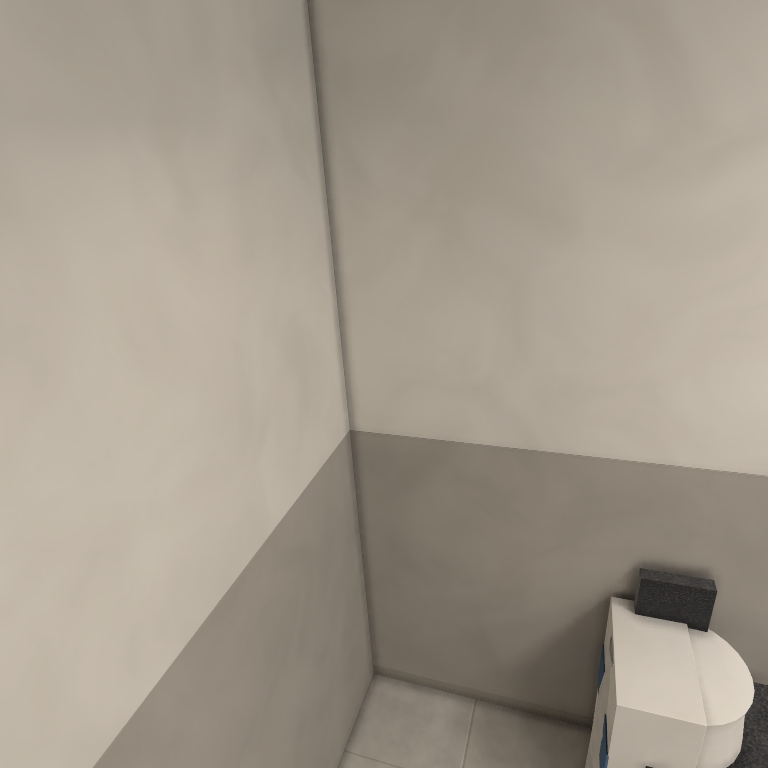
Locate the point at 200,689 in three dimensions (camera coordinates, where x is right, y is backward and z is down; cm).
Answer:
(-39.8, -120.5, 66.3)

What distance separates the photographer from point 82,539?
87.3 centimetres

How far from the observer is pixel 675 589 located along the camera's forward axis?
1.700 meters

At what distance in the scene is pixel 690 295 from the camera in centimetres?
142.4

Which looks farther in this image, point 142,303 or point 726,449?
point 726,449

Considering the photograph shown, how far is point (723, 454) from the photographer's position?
1564mm

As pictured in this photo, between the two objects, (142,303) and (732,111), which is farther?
(732,111)

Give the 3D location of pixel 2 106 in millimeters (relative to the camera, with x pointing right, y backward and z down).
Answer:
(-482, -702, -351)

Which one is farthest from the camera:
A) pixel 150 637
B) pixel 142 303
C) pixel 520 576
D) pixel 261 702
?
pixel 520 576

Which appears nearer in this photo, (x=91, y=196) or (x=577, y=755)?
(x=91, y=196)

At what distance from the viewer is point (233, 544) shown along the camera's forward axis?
128.8 cm

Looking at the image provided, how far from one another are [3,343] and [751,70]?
151.5cm

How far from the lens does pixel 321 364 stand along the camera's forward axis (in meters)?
1.674

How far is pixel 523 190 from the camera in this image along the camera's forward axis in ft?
4.742

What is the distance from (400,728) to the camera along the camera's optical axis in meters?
2.206

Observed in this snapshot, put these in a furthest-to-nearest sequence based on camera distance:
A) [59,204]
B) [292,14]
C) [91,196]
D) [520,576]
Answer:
[520,576] → [292,14] → [91,196] → [59,204]

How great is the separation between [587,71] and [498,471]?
3.755 feet

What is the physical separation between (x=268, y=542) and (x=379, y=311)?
0.749 m

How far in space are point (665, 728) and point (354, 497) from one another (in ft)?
3.744

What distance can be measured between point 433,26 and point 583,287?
75.5cm

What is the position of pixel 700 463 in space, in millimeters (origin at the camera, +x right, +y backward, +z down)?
(909, -1596, 228)

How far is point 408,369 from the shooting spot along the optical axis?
5.799 ft

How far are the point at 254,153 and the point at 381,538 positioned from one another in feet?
4.654
